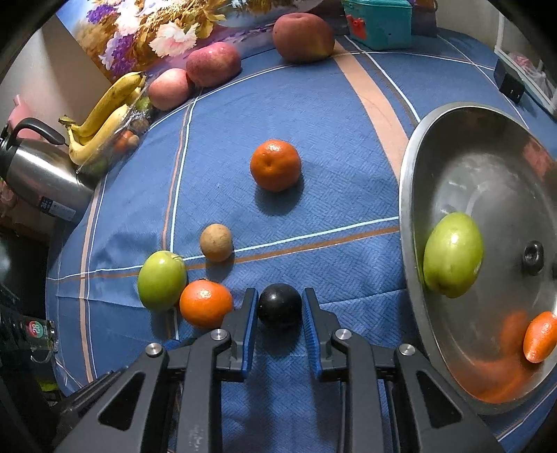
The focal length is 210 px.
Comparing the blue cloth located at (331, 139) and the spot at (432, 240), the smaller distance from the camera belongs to the spot at (432, 240).
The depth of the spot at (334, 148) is 6.0 inches.
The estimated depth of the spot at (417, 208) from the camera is 4.1 inches.
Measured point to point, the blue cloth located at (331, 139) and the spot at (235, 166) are 3.4 inches apart.
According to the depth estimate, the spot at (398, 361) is 2.4 inches from the camera.
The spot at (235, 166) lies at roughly 7.0 inches from the camera.
